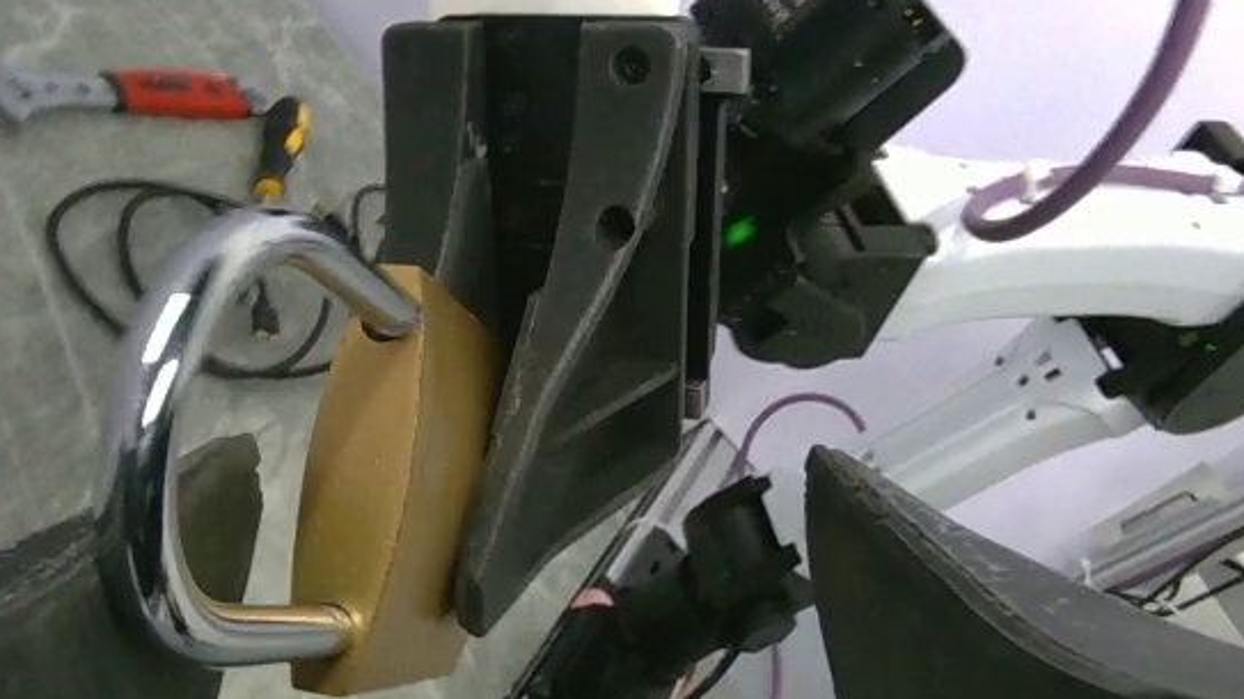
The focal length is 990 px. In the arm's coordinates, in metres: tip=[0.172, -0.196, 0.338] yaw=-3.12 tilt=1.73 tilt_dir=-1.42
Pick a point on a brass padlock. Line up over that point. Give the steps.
Brass padlock: pixel (386, 480)
Where the gripper would land: (439, 544)
Offset right in the picture ≈ -0.016 m
Offset up in the picture ≈ -0.002 m
Picture right, in the arm's axes = (cos(yaw), sin(yaw)) = (cos(-3.12), sin(-3.12)) = (-1.000, -0.022)
Picture up, in the arm's axes = (-sin(yaw), cos(yaw)) = (0.022, -1.000)
Move = offset right × picture right + offset up × picture up = -0.016 × (-1.000, -0.022) + (-0.002) × (0.022, -1.000) = (0.016, 0.002) m
Goal = tip + move = (0.172, -0.196) + (0.016, 0.002) = (0.188, -0.194) m
Length of the move = √(0.016² + 0.002²) = 0.016 m
Already lined up (within 0.02 m)? 0.016 < 0.02, so yes
